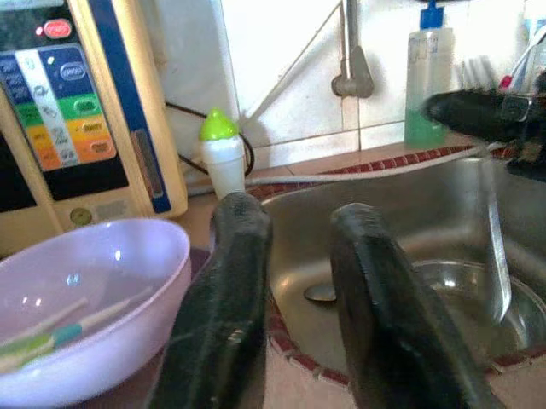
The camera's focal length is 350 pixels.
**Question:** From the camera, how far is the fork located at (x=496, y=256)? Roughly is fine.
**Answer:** 0.50 meters.

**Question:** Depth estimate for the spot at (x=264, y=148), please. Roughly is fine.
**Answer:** 0.53 meters.

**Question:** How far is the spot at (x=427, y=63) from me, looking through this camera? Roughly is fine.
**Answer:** 0.50 meters.

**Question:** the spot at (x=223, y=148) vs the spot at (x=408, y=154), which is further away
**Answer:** The spot at (x=408, y=154).

